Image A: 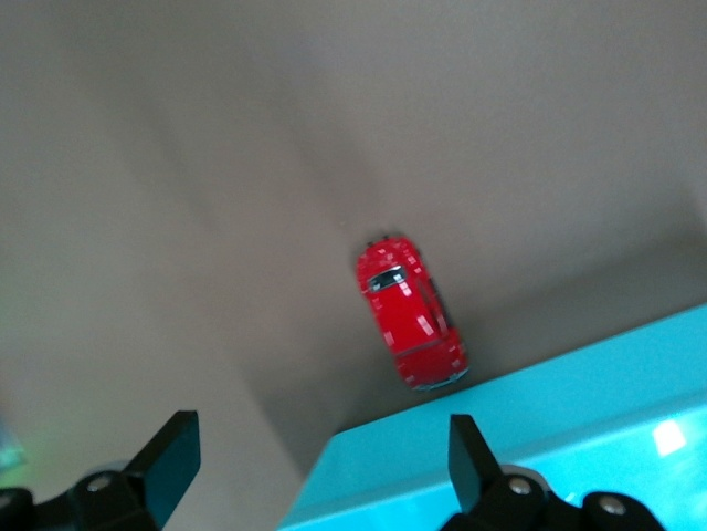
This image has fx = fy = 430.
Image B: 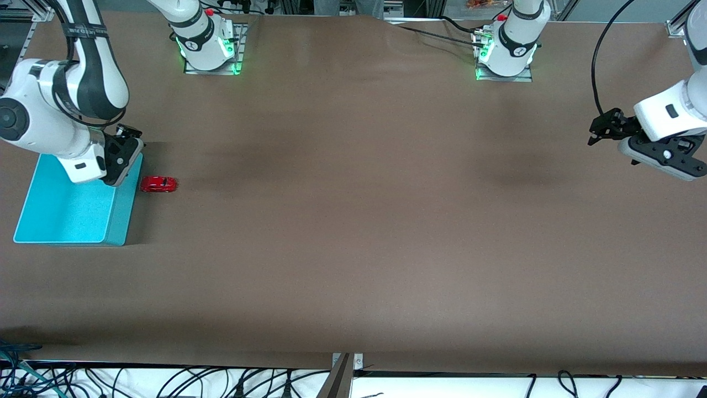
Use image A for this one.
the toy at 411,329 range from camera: 24.7 centimetres
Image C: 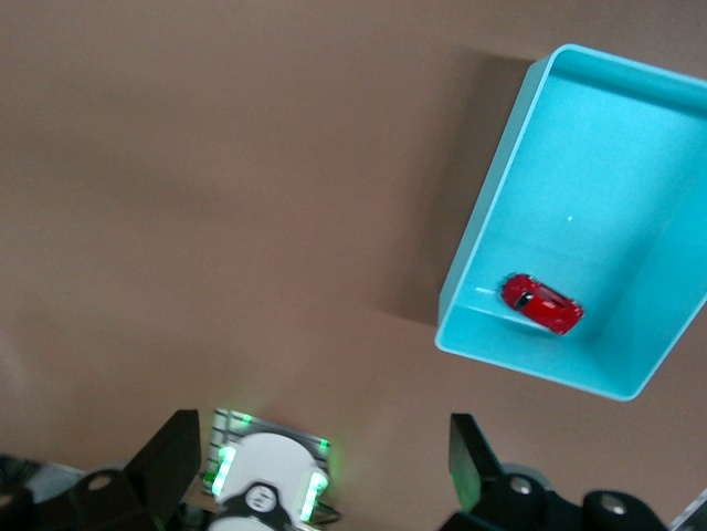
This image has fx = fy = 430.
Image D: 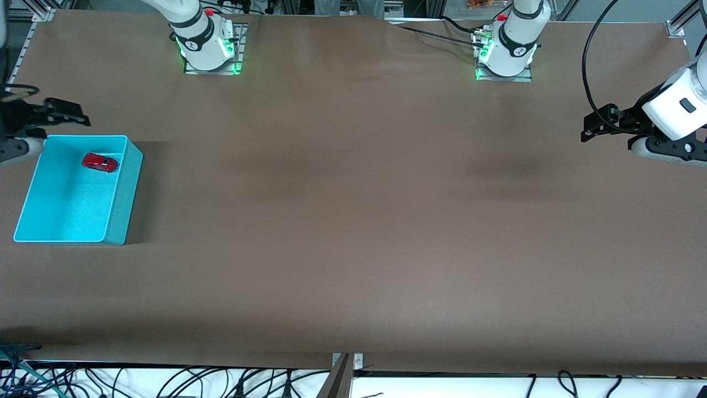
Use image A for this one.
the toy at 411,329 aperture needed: 4.0 centimetres
